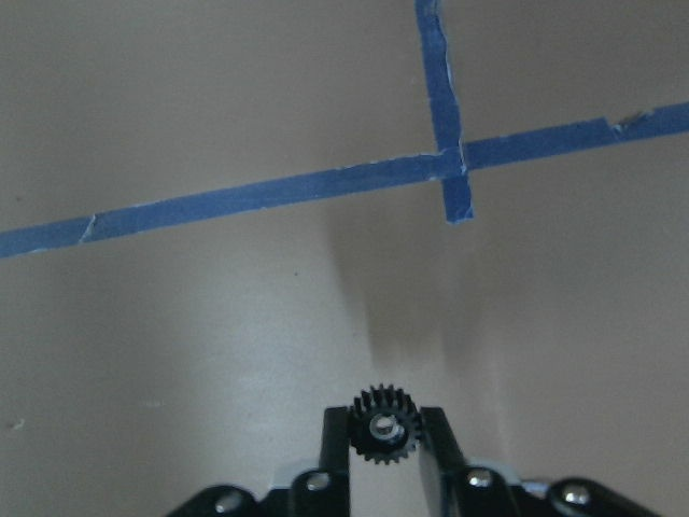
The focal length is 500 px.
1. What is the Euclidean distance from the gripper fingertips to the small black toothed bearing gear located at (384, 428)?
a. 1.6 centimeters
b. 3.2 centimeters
a. 1.6 centimeters
